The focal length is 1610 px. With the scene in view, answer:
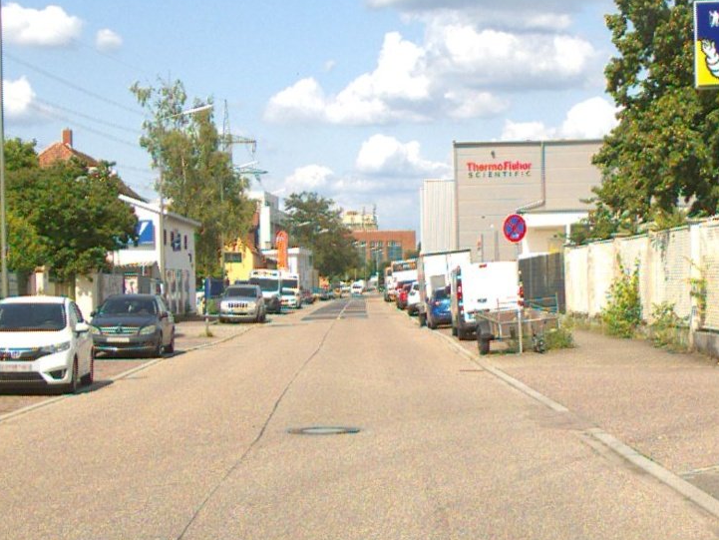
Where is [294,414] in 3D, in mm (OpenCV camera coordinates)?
(-780, 1651, 19257)

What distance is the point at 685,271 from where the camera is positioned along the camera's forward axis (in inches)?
1275

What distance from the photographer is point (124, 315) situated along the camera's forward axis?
37373mm

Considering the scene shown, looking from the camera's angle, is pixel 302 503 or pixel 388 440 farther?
pixel 388 440

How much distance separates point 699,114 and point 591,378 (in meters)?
31.7

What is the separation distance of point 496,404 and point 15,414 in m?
6.40

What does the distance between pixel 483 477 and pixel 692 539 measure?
3299 mm

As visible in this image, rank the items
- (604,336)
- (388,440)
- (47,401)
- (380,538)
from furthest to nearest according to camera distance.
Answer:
(604,336) → (47,401) → (388,440) → (380,538)

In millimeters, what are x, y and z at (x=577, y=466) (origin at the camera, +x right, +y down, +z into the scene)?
(1884, 1612, 13818)

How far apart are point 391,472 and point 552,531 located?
3326 millimetres

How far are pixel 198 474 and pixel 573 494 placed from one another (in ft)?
11.3

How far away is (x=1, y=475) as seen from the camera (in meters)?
14.2

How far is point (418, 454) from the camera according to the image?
48.8 feet

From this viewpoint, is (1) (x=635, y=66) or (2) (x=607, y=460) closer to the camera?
(2) (x=607, y=460)

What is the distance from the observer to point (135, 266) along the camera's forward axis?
70339mm

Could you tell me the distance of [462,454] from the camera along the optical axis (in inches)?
585

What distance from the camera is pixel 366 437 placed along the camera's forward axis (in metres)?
16.5

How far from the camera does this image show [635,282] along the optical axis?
37634mm

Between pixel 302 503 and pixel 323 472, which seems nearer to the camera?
pixel 302 503

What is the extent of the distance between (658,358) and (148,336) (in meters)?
13.4

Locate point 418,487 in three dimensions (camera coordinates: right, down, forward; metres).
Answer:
(0.46, 1.60, 12.46)

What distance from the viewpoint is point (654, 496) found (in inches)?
464

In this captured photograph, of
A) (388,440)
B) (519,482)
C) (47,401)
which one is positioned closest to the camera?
(519,482)
